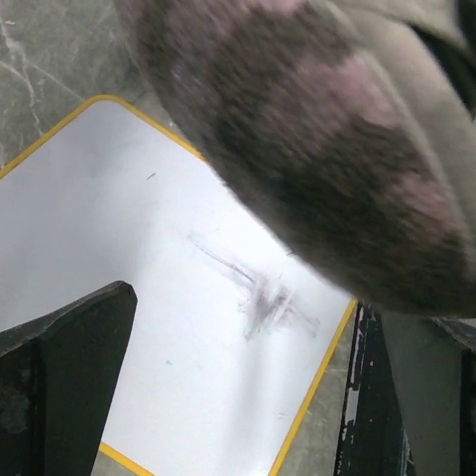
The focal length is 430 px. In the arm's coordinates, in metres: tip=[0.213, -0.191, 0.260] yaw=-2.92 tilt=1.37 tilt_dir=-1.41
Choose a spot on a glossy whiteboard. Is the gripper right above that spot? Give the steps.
Glossy whiteboard: pixel (105, 208)
Spot straight below the gripper: (177, 389)
Gap right in the picture ≈ -0.086 m
Gap up in the picture ≈ 0.158 m
Picture right, in the arm's axes = (cos(yaw), sin(yaw)) = (cos(-2.92), sin(-2.92)) = (-0.976, -0.220)
Picture up, in the arm's axes = (-sin(yaw), cos(yaw)) = (0.220, -0.976)
Move = gap right × picture right + gap up × picture up = -0.086 × (-0.976, -0.220) + 0.158 × (0.220, -0.976) = (0.119, -0.135) m
Goal = tip + move = (0.213, -0.191) + (0.119, -0.135) = (0.332, -0.326) m
Length of the move = √(0.119² + (-0.135)²) = 0.180 m
Lined up (within 0.02 m)? 0.180 ≥ 0.02, so no
